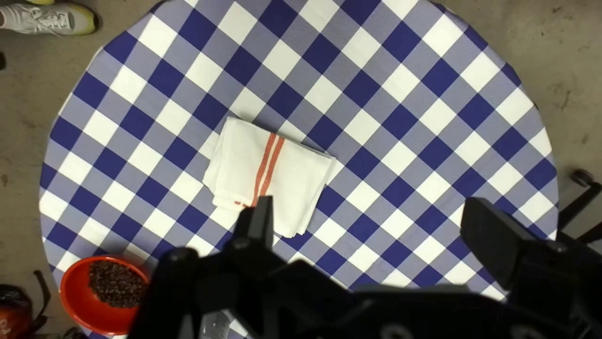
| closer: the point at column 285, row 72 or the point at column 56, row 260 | the point at column 285, row 72 |
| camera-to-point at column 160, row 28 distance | 50.9 centimeters |
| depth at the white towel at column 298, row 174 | 57.5 centimeters |
